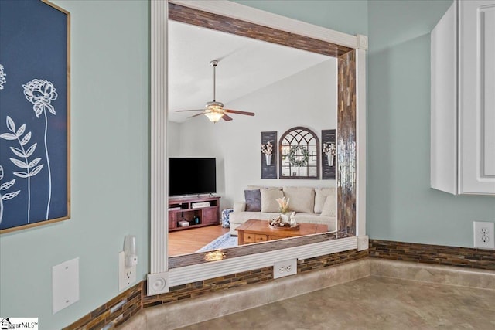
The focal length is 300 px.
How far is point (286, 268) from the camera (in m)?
1.25
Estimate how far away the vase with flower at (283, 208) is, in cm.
442.2
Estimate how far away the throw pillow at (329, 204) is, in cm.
512.9
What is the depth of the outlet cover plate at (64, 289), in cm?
69.9
